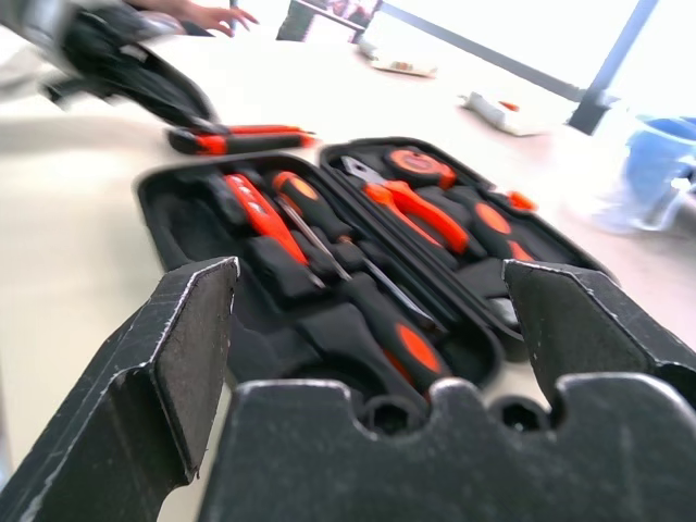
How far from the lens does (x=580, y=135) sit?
687mm

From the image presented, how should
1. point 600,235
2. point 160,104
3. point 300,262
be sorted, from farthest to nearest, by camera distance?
point 600,235 > point 160,104 > point 300,262

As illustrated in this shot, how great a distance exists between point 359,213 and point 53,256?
7.86 inches

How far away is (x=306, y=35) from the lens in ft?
3.648

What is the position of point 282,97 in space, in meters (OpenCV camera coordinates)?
(-0.081, -0.196, 0.534)

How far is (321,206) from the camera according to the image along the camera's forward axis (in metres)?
0.320

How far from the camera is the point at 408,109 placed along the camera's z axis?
60.1cm

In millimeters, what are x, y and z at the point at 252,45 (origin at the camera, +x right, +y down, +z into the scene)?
(-149, -331, 676)

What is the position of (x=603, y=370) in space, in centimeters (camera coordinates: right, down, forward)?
(4.0, 1.8, 6.7)

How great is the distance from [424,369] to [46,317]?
202 millimetres

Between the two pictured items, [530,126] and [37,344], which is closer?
[37,344]

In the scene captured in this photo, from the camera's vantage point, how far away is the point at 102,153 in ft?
1.141

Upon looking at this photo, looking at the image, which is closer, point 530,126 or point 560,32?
point 530,126

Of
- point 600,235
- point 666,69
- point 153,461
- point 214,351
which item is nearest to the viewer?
point 153,461

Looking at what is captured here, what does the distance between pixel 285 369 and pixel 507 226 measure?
0.740 feet

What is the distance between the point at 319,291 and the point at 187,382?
0.642 feet

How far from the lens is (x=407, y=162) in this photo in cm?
39.7

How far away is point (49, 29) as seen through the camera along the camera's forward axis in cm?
30.0

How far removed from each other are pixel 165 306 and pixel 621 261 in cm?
44.1

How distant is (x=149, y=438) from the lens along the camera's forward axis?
6.0 centimetres

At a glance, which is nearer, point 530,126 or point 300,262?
point 300,262

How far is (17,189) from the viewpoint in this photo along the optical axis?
0.961ft

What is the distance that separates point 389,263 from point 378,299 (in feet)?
0.138
